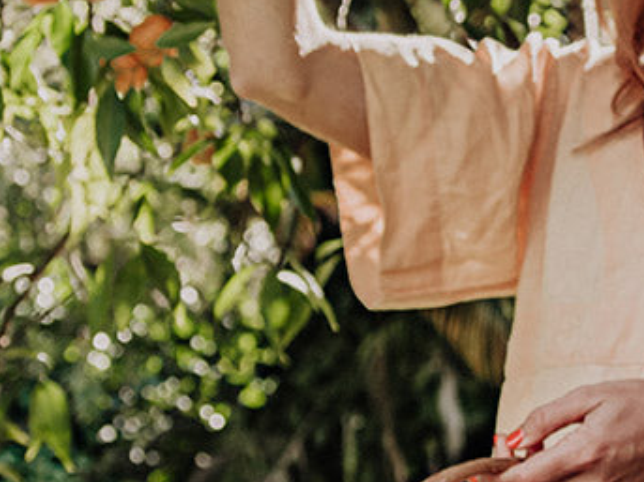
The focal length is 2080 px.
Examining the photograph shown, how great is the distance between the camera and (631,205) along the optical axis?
154 cm

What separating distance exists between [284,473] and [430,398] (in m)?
1.15

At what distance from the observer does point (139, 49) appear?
2328 mm

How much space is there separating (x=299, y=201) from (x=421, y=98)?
3.59 ft

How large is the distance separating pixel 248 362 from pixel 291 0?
289 centimetres

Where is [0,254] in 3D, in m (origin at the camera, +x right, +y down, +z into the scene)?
(-0.94, 0.04, 6.31)

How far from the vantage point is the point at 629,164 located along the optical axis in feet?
5.15

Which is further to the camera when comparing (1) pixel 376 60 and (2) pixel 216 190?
(2) pixel 216 190

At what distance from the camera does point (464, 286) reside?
1.72 m

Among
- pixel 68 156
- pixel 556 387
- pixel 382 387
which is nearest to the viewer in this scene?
pixel 556 387

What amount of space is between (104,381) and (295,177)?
7849mm

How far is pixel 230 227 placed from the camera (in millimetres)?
3391

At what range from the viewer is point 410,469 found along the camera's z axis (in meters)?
9.96

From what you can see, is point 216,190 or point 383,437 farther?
point 383,437

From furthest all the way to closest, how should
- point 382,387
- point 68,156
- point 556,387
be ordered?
1. point 382,387
2. point 68,156
3. point 556,387

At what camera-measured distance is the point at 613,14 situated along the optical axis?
170cm

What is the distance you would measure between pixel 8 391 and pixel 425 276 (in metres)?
1.49

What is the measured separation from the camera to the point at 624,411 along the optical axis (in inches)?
50.6

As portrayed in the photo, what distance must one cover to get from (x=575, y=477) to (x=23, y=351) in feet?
5.63

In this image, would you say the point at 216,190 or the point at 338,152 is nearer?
the point at 338,152

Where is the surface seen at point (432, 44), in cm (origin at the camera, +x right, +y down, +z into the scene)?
(9, -16, 167)

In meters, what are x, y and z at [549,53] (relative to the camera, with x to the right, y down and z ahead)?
(0.19, -0.16, 1.74)

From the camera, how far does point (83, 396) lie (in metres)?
10.3
